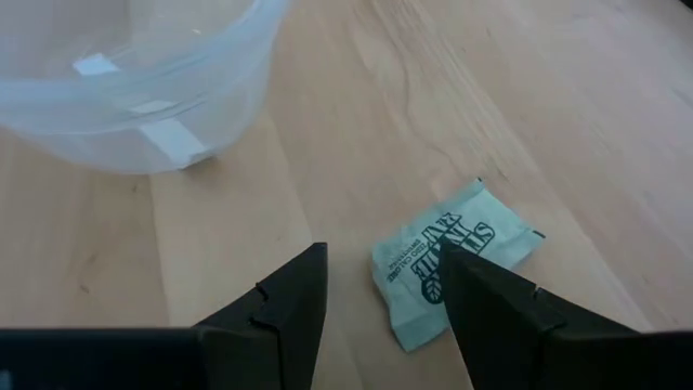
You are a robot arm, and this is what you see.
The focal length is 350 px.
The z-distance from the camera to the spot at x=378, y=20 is 0.17 metres.
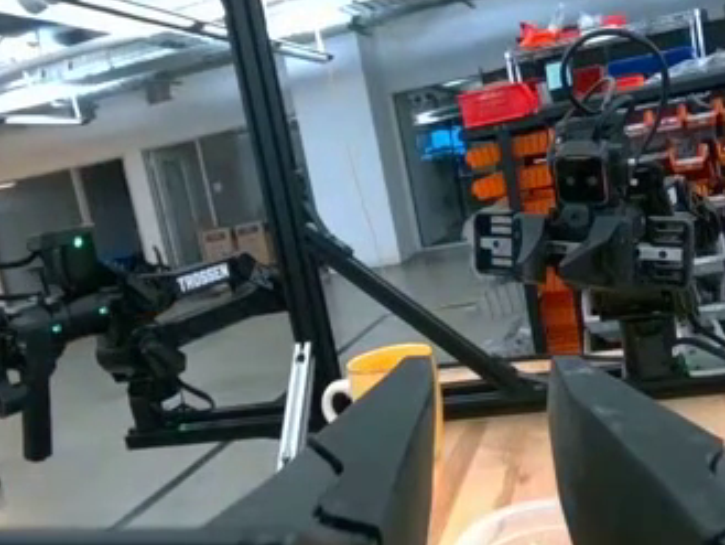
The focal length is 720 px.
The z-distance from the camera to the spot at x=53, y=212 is 5.63 metres.
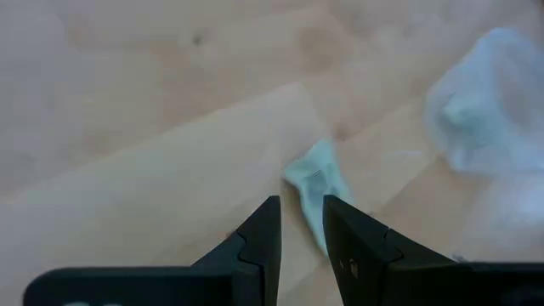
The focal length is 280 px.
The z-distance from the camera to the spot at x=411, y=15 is 0.26 metres.
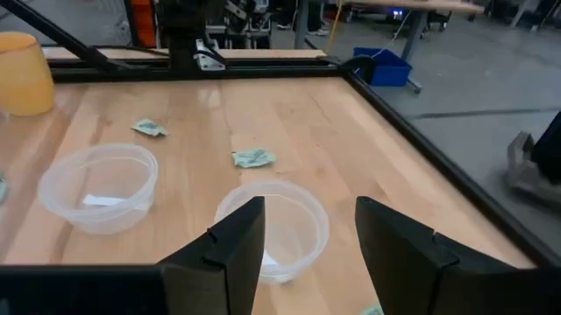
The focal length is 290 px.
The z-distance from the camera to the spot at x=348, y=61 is 0.67 metres.
